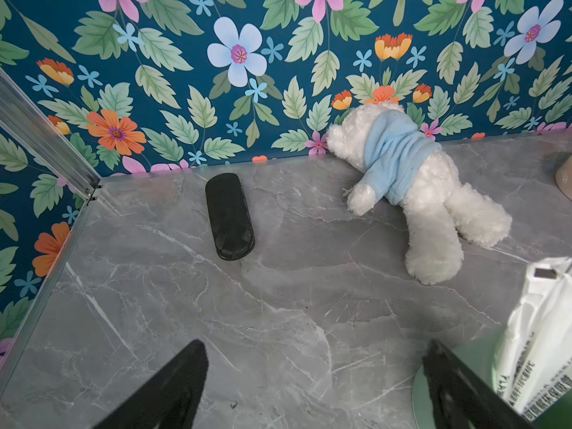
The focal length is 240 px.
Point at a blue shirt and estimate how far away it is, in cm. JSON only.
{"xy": [399, 148], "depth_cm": 35.8}
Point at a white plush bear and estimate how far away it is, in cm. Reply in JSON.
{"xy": [408, 168], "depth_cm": 34.5}
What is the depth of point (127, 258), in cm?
37.9
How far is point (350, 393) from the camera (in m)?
0.276
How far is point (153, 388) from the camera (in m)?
0.069
